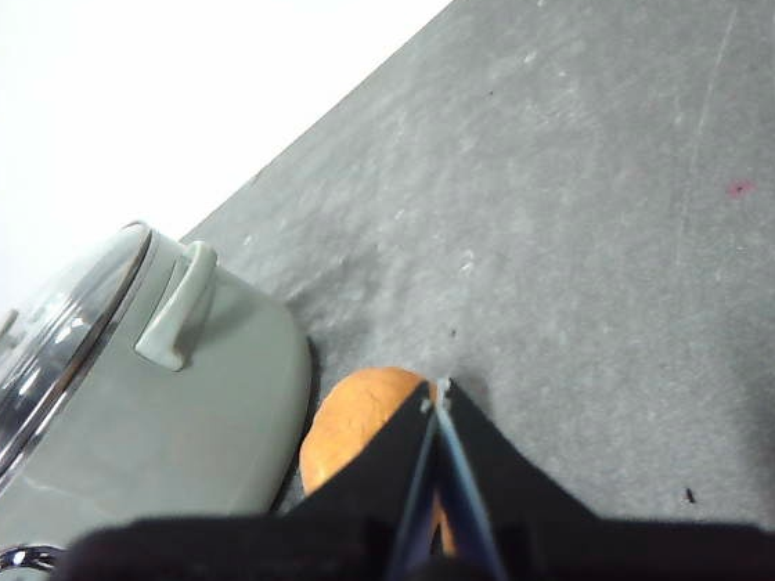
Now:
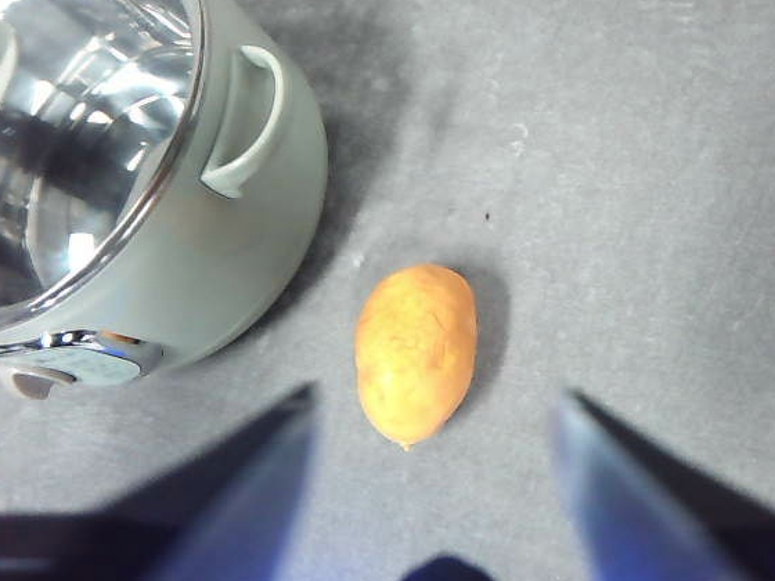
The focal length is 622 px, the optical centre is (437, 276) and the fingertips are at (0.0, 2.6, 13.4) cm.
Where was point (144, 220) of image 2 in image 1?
[62, 408]
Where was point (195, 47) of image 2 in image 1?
[136, 255]
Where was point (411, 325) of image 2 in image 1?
[344, 411]
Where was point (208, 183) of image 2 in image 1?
[141, 351]
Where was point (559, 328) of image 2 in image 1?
[542, 386]
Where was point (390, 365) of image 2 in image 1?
[322, 459]
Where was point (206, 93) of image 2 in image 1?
[145, 280]
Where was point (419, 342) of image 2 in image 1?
[351, 422]
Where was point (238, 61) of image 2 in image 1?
[179, 263]
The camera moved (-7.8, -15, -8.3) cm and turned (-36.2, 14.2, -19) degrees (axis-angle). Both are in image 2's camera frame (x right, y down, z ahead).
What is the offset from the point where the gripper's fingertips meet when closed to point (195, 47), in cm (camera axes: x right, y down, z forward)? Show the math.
Match in image 1: (136, 255)
Lens distortion: small
Without the rotation = (136, 255) rotated by (36.2, -14.2, 19) degrees = (-135, -492)
Parallax in y = -492 - 47 = -539 px
Pixels from centre = -492 - 276 = -768 px
Depth = (focal length · move down - pixels from centre · move ahead) / parallax = (622 · (-15) - (-768) · (-8.3)) / (-539) = (-9330 - 6374.4) / (-539) = -15704.4 / (-539) = 29.1 cm
Right of the camera ≈ -11.2 cm
Down from the camera ≈ -10.6 cm
From the fingertips = (right, down, depth) - fingertips = (-11.2, -10.6, 29.1) - (0.0, 2.6, 13.4) = (-11.2, -13.2, 15.7) cm
Between the fingers? no
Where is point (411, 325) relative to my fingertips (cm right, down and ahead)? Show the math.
Match in image 1: (344, 411)
Lens distortion: small
Without the rotation = (344, 411) rotated by (36.2, -14.2, 19) degrees = (185, -78)
Parallax in y = -78 - 325 = -403 px
Pixels from centre = -78 - 276 = -354 px
Depth = (focal length · move down - pixels from centre · move ahead) / parallax = (622 · (-15) - (-354) · (-8.3)) / (-403) = (-9330 - 2938.2) / (-403) = -12268.2 / (-403) = 30.4 cm
Right of the camera = (x - centre x) · depth / focal length = (411 - 437) · 30.4 / 622 = -1.3 cm
Down from the camera = (y - centre y) · depth / focal length = (325 - 276) · 30.4 / 622 = 2.4 cm
From the fingertips = (right, down, depth) - fingertips = (-1.3, 2.4, 30.4) - (0.0, 2.6, 13.4) = (-1.3, -0.2, 17.0) cm
Between the fingers? no
